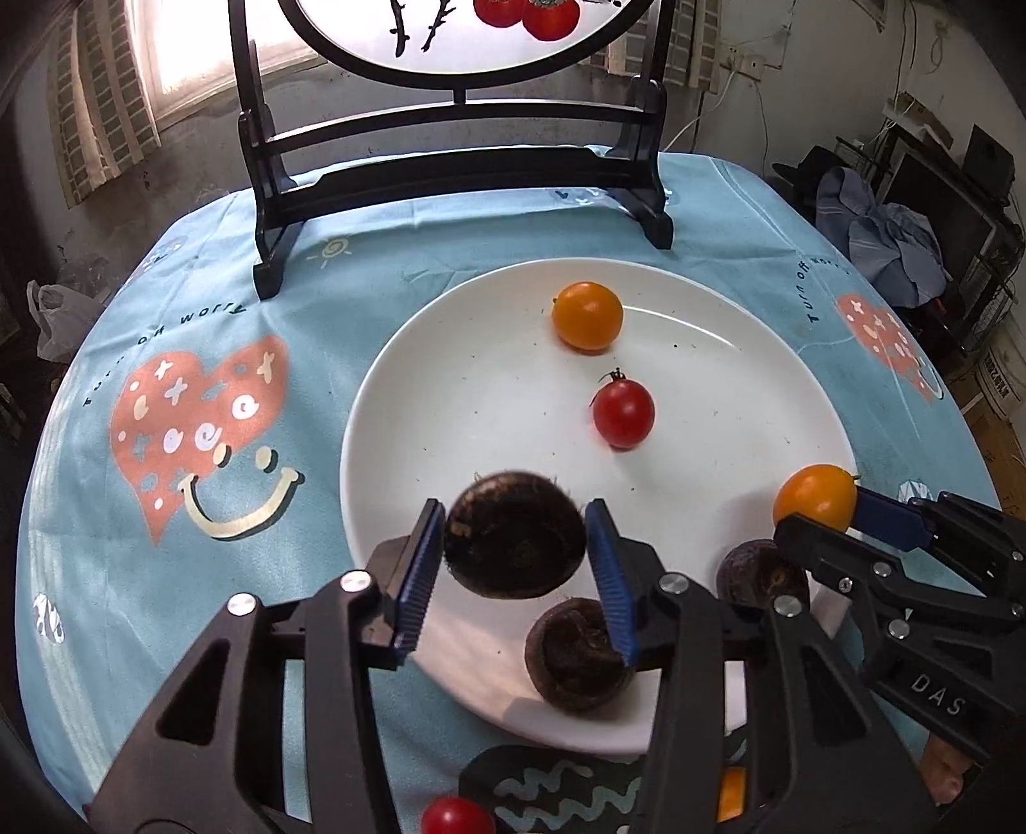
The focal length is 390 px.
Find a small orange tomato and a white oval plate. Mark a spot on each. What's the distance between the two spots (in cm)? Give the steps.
Small orange tomato: at (585, 311), depth ≈ 20.4 cm
White oval plate: at (475, 386), depth ≈ 20.4 cm
Difference in the image plane ≈ 7.1 cm
Depth difference = 20.4 − 20.4 = 0.0 cm
Total distance = √(difference in the image plane² + depth difference²) = √(7.1² + 0.0²) = 7.1 cm
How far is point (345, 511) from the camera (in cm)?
13.3
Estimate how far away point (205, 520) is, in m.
0.15
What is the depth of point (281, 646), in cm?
6.2
